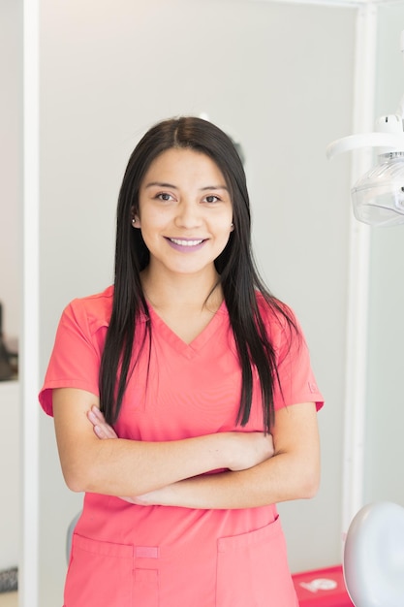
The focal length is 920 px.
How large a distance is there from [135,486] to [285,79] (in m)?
1.60

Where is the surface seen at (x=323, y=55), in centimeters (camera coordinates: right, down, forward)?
(36, -74, 277)

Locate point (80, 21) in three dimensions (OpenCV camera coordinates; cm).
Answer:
(-32, -74, 243)

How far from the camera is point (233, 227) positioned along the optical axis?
5.48 feet

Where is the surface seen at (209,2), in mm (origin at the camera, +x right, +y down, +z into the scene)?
(22, -851, 2615)

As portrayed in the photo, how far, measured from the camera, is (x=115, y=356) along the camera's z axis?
5.27ft

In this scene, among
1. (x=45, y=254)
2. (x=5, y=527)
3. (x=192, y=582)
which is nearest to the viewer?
(x=192, y=582)

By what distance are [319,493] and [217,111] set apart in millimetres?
1217

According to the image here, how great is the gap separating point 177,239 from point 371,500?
5.14 feet

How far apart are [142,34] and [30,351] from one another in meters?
0.91

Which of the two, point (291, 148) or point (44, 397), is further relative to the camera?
point (291, 148)

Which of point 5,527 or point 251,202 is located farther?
point 5,527

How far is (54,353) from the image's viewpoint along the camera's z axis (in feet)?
5.35

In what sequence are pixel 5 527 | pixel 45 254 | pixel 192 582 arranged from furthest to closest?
pixel 5 527 → pixel 45 254 → pixel 192 582

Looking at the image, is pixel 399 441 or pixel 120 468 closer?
pixel 120 468

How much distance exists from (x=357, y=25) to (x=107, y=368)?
163 cm

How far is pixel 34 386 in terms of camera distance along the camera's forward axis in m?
2.36

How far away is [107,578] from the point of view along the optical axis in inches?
60.2

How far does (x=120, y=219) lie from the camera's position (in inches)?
65.9

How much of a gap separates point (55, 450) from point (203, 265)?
1.03 m

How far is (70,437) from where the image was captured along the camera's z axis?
158 centimetres

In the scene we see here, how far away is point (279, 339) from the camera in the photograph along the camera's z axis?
1.68m

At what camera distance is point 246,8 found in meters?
2.67
